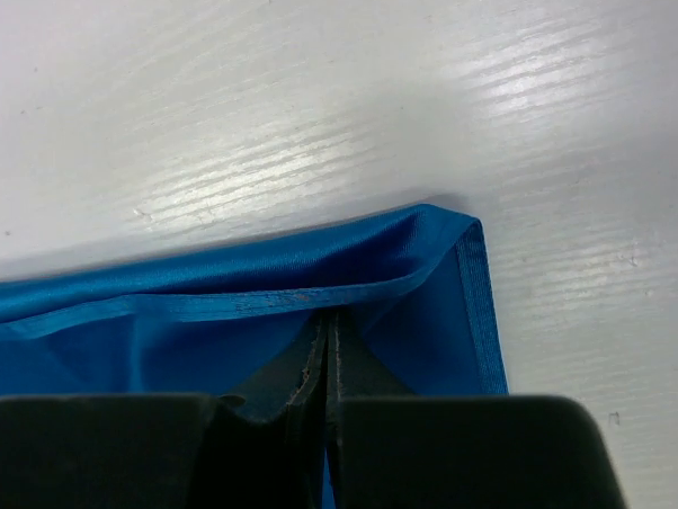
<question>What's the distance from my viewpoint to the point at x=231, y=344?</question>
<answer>around 160 millimeters</answer>
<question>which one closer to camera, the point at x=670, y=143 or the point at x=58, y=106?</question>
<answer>the point at x=670, y=143</answer>
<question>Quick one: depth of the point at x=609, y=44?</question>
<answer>around 120 millimeters</answer>
